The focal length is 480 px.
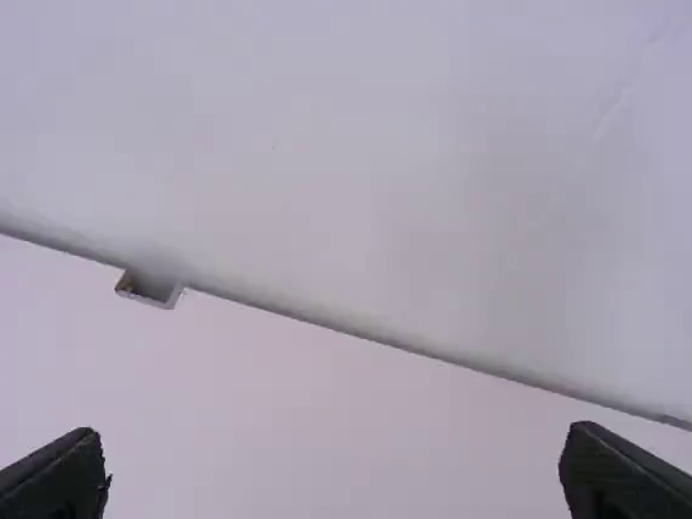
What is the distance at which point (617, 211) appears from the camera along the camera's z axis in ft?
1.164

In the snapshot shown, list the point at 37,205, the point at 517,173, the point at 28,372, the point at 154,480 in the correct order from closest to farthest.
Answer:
1. the point at 517,173
2. the point at 154,480
3. the point at 28,372
4. the point at 37,205

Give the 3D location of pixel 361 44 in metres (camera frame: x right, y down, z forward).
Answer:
(0.010, -0.136, 0.307)

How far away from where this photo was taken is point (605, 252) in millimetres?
383

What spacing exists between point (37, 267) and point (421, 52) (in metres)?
0.435

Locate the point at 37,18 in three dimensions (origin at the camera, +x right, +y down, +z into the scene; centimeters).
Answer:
(-22.0, -17.2, 33.9)

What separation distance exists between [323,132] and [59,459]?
310mm

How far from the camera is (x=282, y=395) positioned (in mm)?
448

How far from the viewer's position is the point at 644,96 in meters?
0.296

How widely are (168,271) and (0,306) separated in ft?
0.528

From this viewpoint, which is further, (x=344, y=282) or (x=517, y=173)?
(x=344, y=282)

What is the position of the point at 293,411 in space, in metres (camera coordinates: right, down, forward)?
(-0.049, 0.142, 0.441)

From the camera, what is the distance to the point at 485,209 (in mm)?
378

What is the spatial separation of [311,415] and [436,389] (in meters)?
0.130

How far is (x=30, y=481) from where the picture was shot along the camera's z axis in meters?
0.070

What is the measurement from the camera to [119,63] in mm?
352

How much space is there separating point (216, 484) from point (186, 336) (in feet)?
0.479

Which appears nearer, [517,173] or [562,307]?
[517,173]

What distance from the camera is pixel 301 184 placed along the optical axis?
1.305ft

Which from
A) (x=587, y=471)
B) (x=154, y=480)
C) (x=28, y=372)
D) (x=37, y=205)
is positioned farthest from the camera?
(x=37, y=205)

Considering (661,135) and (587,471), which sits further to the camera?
(661,135)

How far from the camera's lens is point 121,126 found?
1.291 feet

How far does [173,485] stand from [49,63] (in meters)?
0.348
